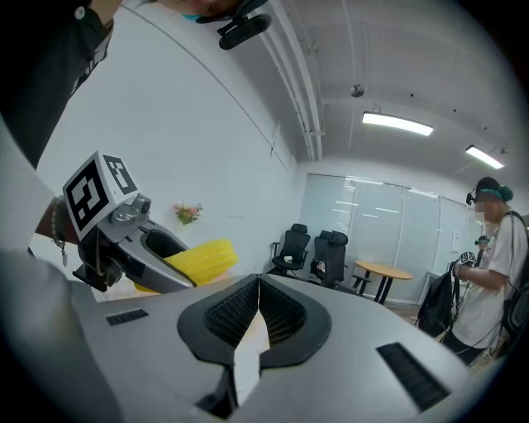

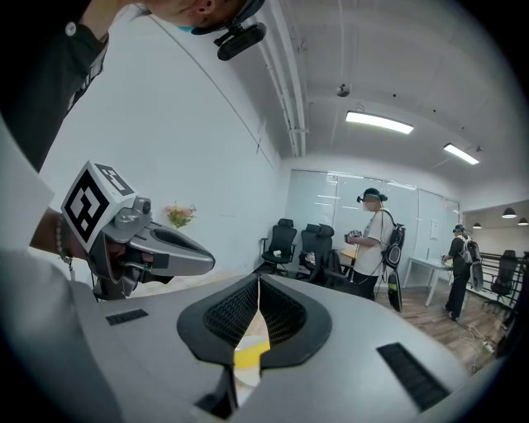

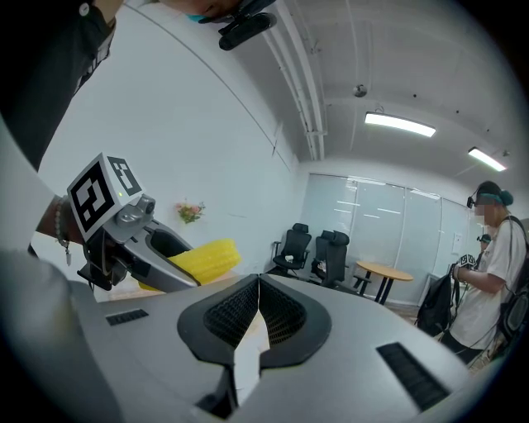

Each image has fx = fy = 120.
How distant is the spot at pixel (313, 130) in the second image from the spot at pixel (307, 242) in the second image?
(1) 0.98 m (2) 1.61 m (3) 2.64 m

3

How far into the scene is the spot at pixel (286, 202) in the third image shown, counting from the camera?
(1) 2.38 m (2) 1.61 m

1

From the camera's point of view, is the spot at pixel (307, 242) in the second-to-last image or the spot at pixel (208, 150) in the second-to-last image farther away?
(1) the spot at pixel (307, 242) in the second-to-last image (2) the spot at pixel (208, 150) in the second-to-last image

1

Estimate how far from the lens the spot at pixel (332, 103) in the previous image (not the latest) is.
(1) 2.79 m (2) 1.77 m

2

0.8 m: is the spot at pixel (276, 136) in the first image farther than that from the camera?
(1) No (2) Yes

2

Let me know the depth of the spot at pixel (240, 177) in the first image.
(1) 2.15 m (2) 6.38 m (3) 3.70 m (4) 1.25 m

4

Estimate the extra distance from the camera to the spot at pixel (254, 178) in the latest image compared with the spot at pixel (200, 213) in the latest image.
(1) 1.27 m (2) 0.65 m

2

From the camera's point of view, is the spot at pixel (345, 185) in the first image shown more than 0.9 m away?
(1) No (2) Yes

2

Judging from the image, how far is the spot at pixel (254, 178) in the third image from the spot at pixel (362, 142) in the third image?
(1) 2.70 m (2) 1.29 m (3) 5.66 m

1

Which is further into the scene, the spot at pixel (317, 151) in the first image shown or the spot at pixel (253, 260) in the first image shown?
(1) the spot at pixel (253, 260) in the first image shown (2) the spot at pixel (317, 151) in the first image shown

2

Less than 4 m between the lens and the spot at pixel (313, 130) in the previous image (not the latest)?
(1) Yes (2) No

1

